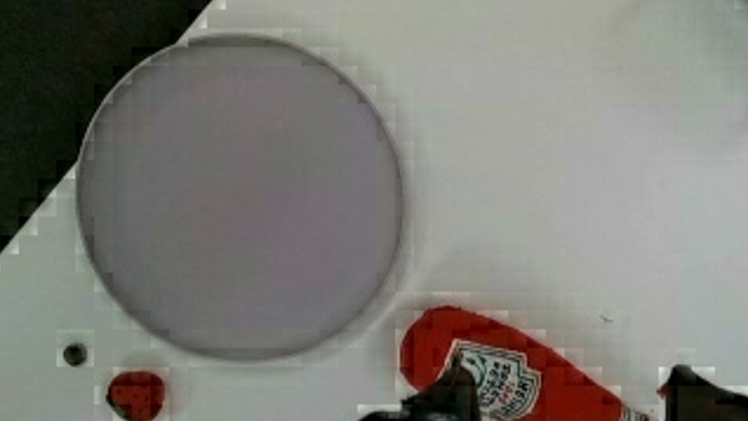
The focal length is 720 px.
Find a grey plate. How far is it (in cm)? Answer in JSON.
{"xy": [241, 196], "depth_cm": 54.0}
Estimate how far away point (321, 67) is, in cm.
54.7
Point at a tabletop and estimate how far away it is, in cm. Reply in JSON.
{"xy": [655, 203], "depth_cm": 57.1}
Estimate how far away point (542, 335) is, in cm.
56.5
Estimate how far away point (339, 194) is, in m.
0.557
